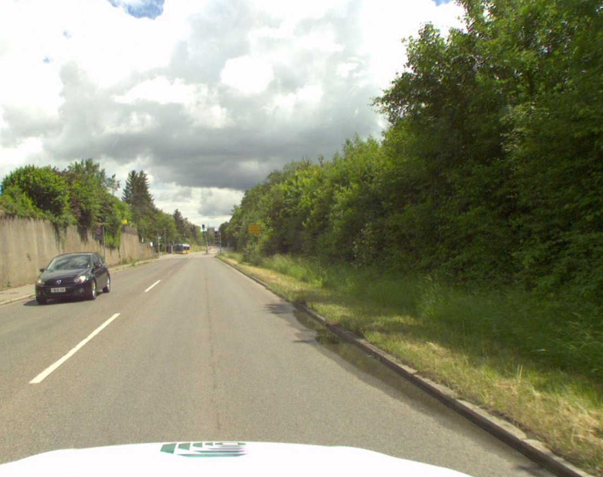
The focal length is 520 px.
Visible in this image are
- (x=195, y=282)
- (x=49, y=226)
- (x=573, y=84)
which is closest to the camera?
(x=573, y=84)

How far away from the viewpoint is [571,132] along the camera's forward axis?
9542mm

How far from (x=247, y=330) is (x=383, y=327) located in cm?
235

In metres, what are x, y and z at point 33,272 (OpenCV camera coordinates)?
(-13.42, 1.68, 24.05)

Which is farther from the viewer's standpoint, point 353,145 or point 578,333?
point 353,145

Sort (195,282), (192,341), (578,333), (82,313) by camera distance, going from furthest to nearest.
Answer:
(195,282), (82,313), (192,341), (578,333)

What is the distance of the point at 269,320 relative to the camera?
35.2 feet

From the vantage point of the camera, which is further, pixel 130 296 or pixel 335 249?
pixel 335 249

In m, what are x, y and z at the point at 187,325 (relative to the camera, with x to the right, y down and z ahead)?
(-2.27, 1.67, 9.91)

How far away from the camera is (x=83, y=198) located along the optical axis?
35263mm

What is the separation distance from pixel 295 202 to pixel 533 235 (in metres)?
24.4

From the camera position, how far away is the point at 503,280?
40.1 ft

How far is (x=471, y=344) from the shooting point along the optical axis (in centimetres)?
824

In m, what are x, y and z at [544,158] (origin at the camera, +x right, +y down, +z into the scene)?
(4.20, -1.42, 10.58)

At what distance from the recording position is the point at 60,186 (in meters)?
29.2

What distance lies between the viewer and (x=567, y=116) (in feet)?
30.7

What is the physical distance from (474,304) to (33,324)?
865 centimetres

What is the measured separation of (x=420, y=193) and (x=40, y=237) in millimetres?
19729

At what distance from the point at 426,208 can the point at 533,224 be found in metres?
3.94

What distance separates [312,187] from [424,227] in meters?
20.8

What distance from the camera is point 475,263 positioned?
540 inches

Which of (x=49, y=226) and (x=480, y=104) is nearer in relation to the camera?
(x=480, y=104)

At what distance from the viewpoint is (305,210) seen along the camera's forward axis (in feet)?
109
